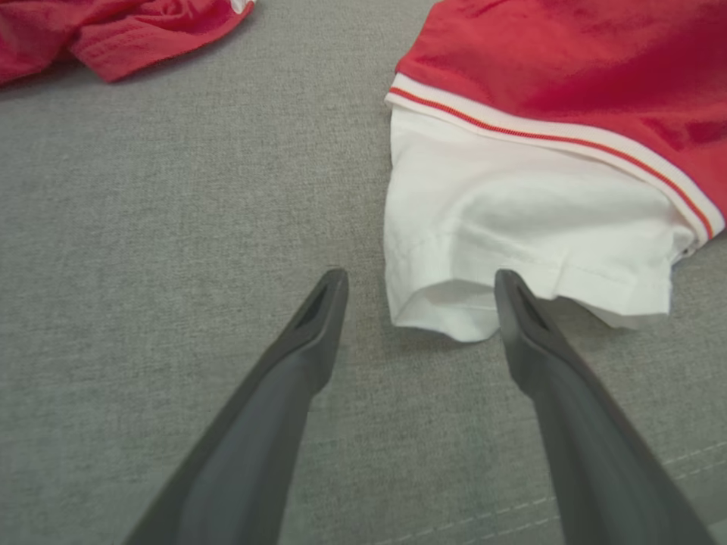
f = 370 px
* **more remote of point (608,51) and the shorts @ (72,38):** the shorts @ (72,38)
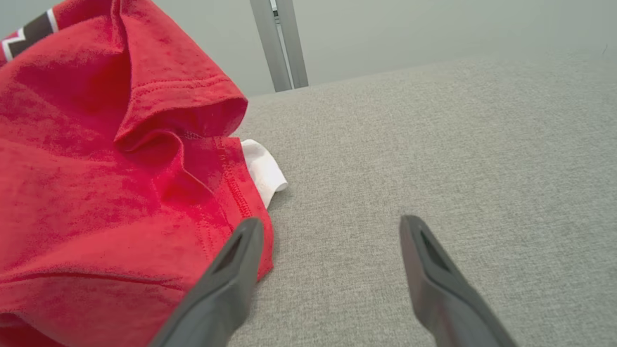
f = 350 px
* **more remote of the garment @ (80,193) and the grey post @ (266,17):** the grey post
